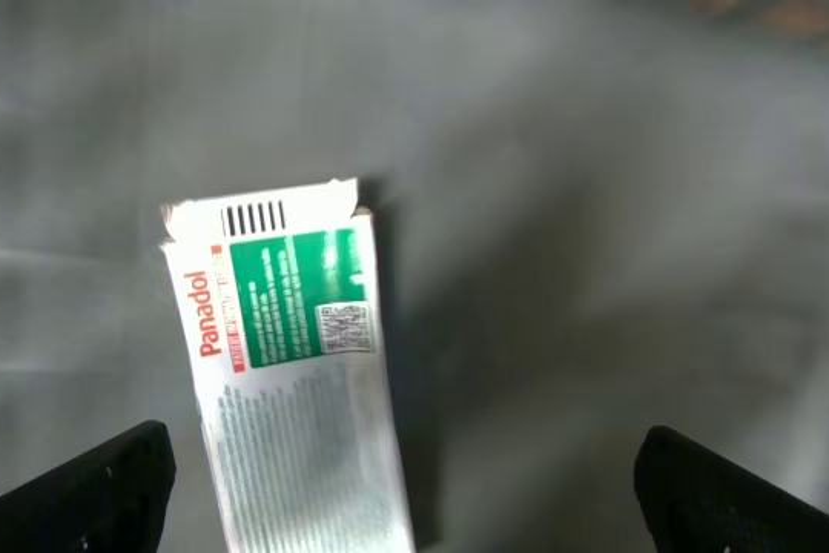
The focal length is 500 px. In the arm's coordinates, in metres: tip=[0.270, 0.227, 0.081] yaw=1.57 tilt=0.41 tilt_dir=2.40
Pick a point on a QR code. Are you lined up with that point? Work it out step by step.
QR code: at (341, 317)
Where the gripper would land: (347, 371)
Offset right in the picture ≈ -0.001 m
Offset up in the picture ≈ 0.016 m
Picture right, in the arm's axes = (cos(yaw), sin(yaw)) = (cos(1.57), sin(1.57)) = (0.001, 1.000)
Picture up, in the arm's axes = (-sin(yaw), cos(yaw)) = (-1.000, 0.001)
Move = offset right × picture right + offset up × picture up = -0.001 × (0.001, 1.000) + 0.016 × (-1.000, 0.001) = (-0.016, -0.001) m
Target = tip + move = (0.270, 0.227) + (-0.016, -0.001) = (0.254, 0.226) m
Distance to move = √((-0.016)² + (-0.001)²) = 0.016 m
Lined up (within 0.02 m)? 0.016 < 0.02, so yes
